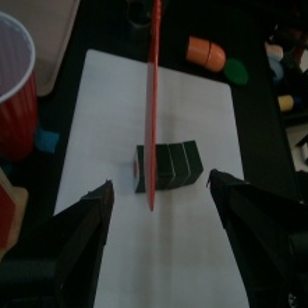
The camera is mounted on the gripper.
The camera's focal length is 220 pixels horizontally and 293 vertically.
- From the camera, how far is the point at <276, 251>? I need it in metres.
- Estimated at 0.074 m.
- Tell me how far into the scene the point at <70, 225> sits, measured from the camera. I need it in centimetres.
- Estimated at 9.3 cm.
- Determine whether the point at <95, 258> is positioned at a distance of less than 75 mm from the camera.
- No.
